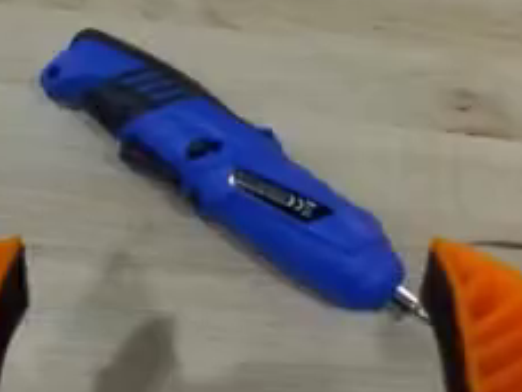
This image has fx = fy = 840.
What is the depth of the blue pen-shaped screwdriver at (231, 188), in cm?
41.6
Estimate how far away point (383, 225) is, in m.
0.446
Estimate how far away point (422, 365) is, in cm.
43.0
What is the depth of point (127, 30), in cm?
46.1
